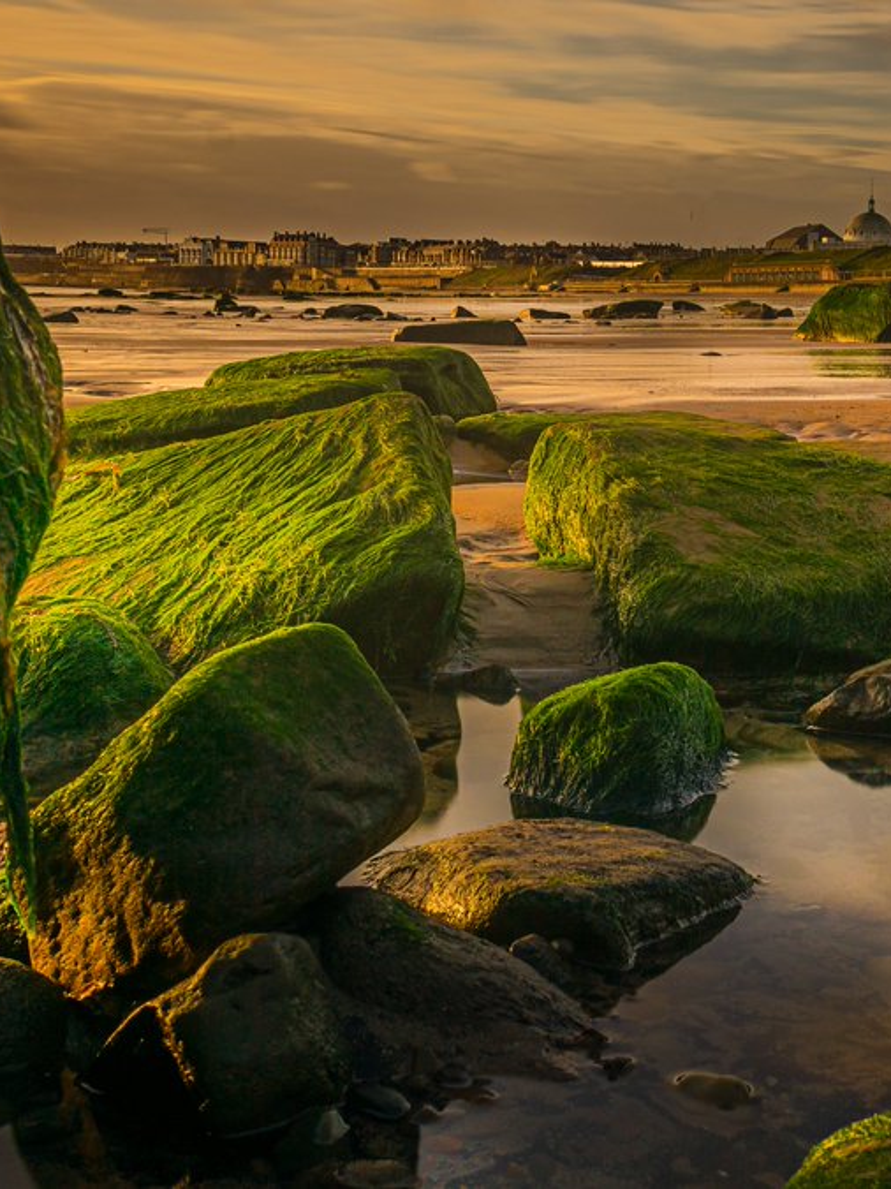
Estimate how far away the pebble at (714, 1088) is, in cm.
403.5
